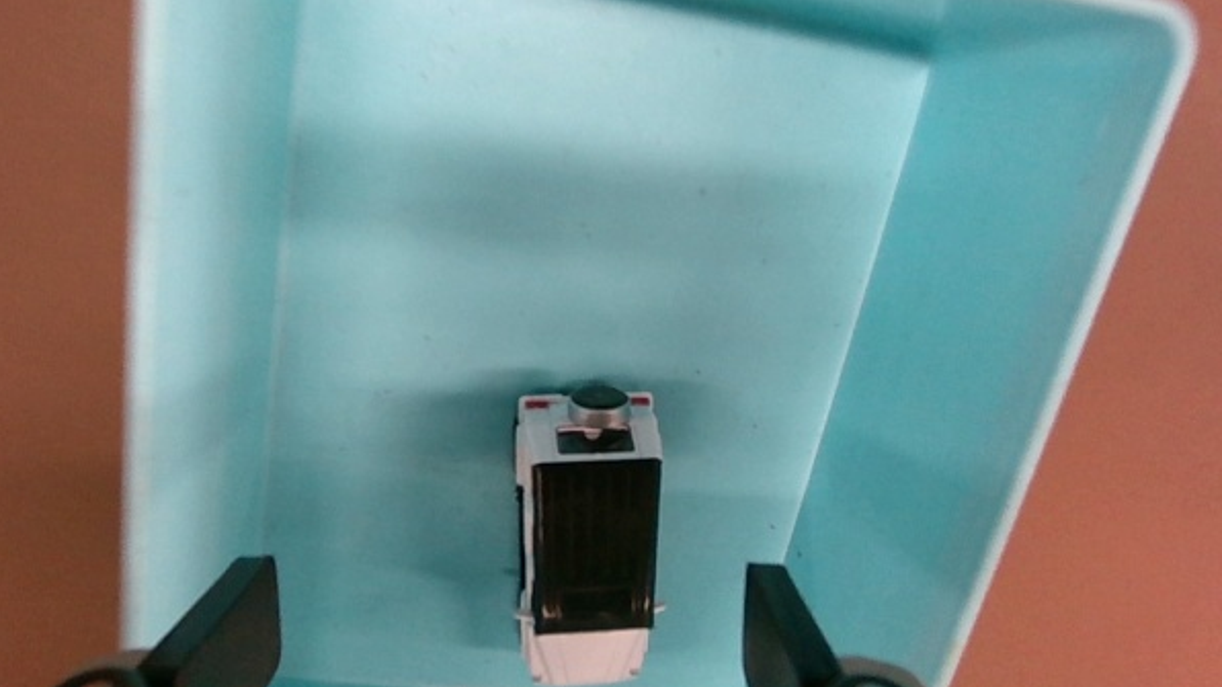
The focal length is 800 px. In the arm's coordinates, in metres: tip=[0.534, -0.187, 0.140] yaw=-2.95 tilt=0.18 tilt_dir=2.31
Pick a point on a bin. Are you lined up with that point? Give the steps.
Bin: pixel (1017, 314)
Spot straight below the gripper: (501, 350)
Gap right in the picture ≈ 0.147 m
Gap up in the picture ≈ 0.034 m
Picture right, in the arm's axes = (cos(yaw), sin(yaw)) = (cos(-2.95), sin(-2.95)) = (-0.982, -0.190)
Picture up, in the arm's axes = (-sin(yaw), cos(yaw)) = (0.190, -0.982)
Move = gap right × picture right + gap up × picture up = 0.147 × (-0.982, -0.190) + 0.034 × (0.190, -0.982) = (-0.138, -0.061) m
Goal = tip + move = (0.534, -0.187) + (-0.138, -0.061) = (0.396, -0.248) m
Distance to move = √((-0.138)² + (-0.061)²) = 0.151 m
Lined up (within 0.02 m)? 0.151 ≥ 0.02, so no
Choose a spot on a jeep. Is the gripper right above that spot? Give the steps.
Jeep: pixel (593, 538)
Spot straight below the gripper: (501, 350)
Gap right in the picture ≈ 0.028 m
Gap up in the picture ≈ -0.051 m
Picture right, in the arm's axes = (cos(yaw), sin(yaw)) = (cos(-2.95), sin(-2.95)) = (-0.982, -0.190)
Picture up, in the arm's axes = (-sin(yaw), cos(yaw)) = (0.190, -0.982)
Move = gap right × picture right + gap up × picture up = 0.028 × (-0.982, -0.190) + (-0.051) × (0.190, -0.982) = (-0.037, 0.045) m
Goal = tip + move = (0.534, -0.187) + (-0.037, 0.045) = (0.497, -0.142) m
Distance to move = √((-0.037)² + 0.045²) = 0.058 m
Lined up (within 0.02 m)? 0.058 ≥ 0.02, so no
